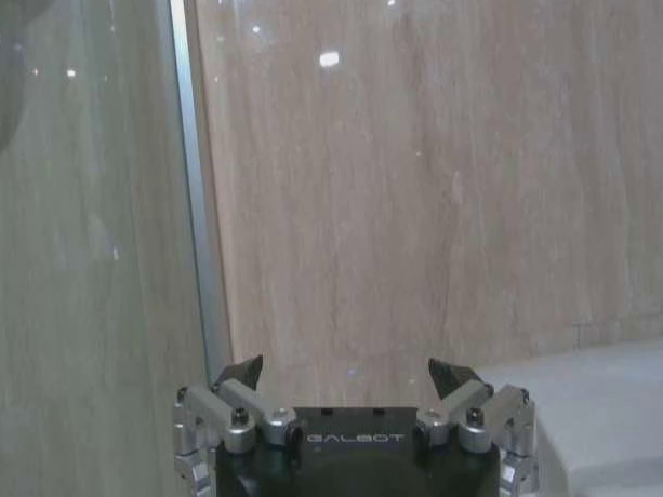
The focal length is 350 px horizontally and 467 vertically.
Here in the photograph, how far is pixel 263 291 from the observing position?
602mm

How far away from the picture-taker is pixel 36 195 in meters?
0.607

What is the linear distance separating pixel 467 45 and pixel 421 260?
28.2 cm

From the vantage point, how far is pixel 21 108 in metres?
0.604

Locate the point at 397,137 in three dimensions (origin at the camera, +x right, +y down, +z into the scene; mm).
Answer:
(112, -140, 587)

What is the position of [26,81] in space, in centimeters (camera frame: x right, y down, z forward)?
(-53.2, -21.9, 60.6)

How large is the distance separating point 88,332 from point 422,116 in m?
0.643

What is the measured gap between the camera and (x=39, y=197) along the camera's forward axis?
60.7cm

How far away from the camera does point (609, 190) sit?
561 mm

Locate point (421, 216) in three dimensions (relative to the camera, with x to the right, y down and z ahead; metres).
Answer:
(0.152, -0.040, 0.585)

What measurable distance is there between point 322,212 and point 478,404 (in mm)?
478

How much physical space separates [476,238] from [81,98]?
27.74 inches

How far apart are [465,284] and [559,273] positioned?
6.20 inches

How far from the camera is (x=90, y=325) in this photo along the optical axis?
0.602 m

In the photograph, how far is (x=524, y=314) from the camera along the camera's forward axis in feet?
1.880

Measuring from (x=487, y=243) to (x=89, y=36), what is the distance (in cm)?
74.0

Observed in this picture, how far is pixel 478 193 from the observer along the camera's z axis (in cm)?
57.9

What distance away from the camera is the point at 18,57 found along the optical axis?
1.992 ft
